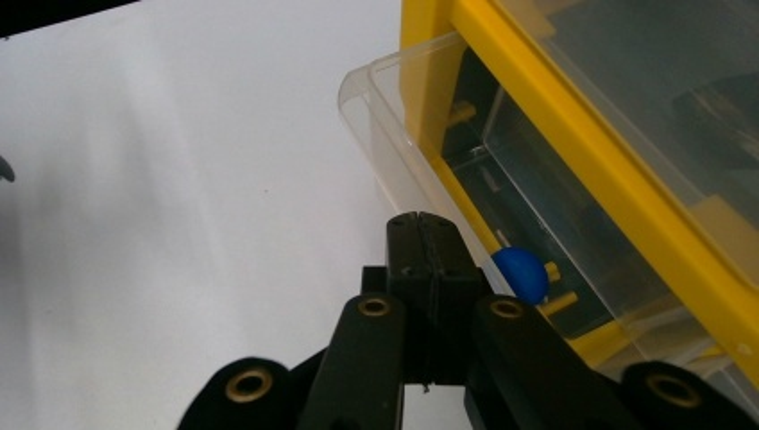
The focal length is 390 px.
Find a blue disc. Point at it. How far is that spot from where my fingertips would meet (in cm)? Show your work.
Where the fingertips would meet: pixel (409, 244), depth ~ 11.2 cm
Blue disc: pixel (520, 266), depth ~ 16.5 cm
Ahead = object depth - fingertip depth = 16.5 - 11.2 = 5.3 cm
Right of the fingertips ~ 5.2 cm
Down from the fingertips ~ 1.3 cm
Distance = sqrt(ahead**2 + right**2 + down**2) = sqrt(5.3**2 + 5.2**2 + 1.3**2) = 7.5 cm
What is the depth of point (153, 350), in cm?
19.1
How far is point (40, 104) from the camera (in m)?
0.255
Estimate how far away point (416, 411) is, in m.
0.179
